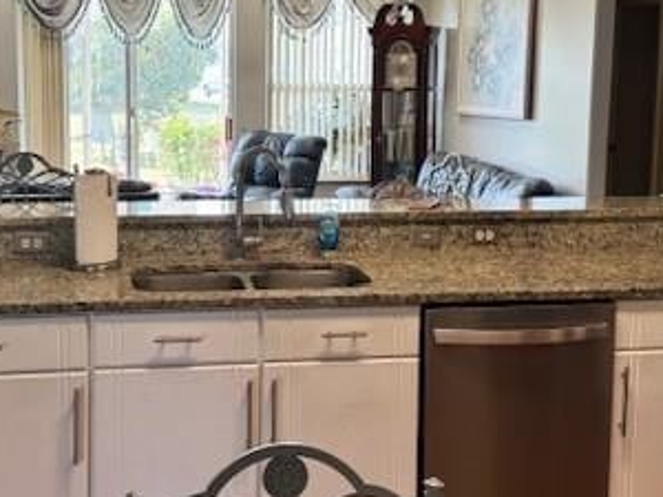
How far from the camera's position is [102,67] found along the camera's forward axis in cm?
758

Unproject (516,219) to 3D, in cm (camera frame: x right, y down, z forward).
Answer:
(65, -10, 352)

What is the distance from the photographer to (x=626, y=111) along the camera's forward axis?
284 inches

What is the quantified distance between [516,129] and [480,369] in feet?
12.5

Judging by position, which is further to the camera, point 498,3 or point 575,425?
point 498,3

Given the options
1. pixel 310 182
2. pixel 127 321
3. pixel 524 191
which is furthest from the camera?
pixel 310 182

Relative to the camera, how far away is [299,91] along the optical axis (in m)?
7.93

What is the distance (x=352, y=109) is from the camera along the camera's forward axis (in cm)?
806

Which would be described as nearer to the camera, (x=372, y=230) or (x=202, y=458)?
(x=202, y=458)

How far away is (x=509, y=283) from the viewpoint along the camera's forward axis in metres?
3.00

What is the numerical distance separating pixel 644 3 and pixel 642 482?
480 centimetres

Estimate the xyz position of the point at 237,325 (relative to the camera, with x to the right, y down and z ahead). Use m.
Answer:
(-0.27, 0.22, 2.79)

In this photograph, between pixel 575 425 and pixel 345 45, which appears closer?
pixel 575 425

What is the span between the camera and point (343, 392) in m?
2.88

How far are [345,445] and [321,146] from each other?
4377 mm

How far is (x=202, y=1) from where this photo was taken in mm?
7509

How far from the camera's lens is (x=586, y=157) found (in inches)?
221

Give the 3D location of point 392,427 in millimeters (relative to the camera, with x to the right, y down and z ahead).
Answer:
(174, 518, 2927)

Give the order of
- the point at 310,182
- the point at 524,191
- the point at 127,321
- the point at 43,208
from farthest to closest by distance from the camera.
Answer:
the point at 310,182 → the point at 524,191 → the point at 43,208 → the point at 127,321

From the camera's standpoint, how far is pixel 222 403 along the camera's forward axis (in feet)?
9.21

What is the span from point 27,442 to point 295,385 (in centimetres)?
76

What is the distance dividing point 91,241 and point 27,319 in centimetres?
46

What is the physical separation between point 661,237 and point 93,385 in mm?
2093
